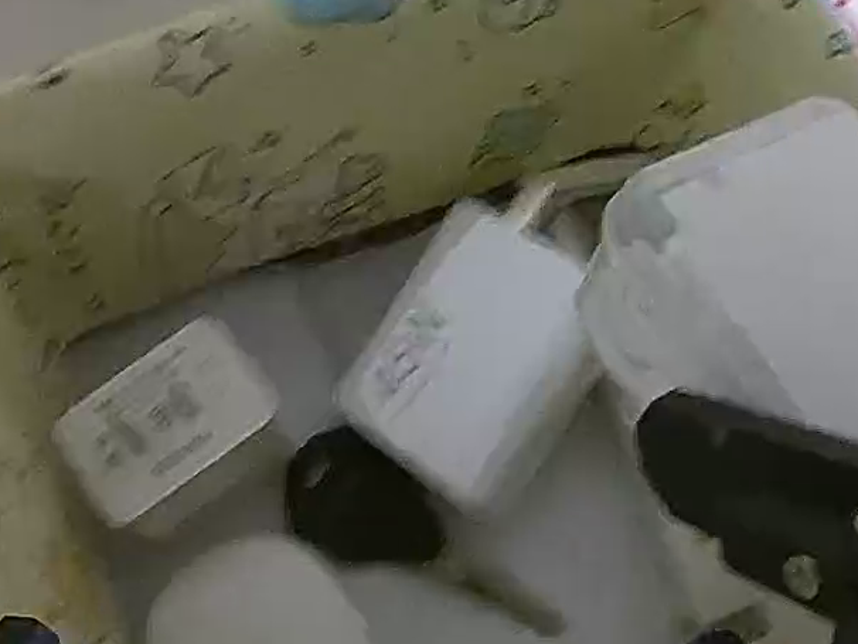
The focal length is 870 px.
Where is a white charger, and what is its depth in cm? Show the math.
Location: (475, 372)
Opposite edges: (412, 471), (555, 243)
Size in pixels = √((555 − 412)² + (471 − 243)²) = 269 px
Real size ≈ 5.7 cm
Distance = focal length × real size ÷ size in pixels = 870 × 5.7 ÷ 269 = 18.4 cm
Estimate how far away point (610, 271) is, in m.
0.116
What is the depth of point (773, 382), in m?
0.100
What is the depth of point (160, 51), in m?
0.141
